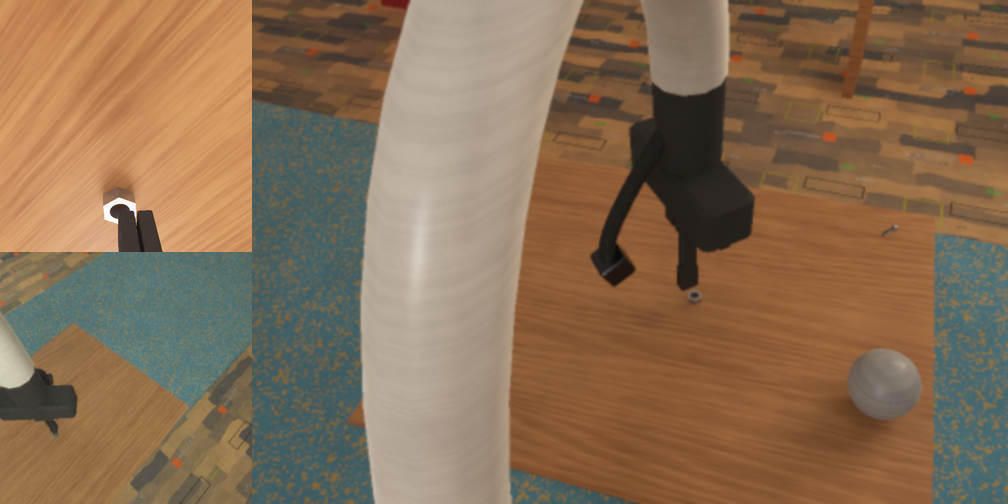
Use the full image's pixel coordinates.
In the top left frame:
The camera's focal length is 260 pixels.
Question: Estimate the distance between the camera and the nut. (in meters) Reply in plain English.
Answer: The depth is 0.102m.

